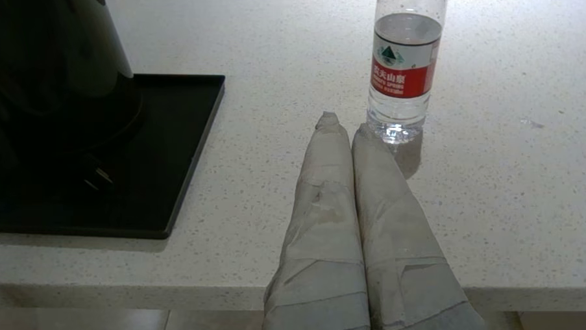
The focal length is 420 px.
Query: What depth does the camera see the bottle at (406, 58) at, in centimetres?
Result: 37.3 centimetres
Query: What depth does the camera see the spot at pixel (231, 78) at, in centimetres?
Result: 54.1 centimetres
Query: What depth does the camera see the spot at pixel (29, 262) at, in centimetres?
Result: 36.0 centimetres
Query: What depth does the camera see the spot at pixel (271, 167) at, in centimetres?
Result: 42.5 centimetres
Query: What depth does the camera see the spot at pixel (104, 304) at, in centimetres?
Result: 35.3 centimetres
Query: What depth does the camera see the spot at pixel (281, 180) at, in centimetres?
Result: 41.1 centimetres
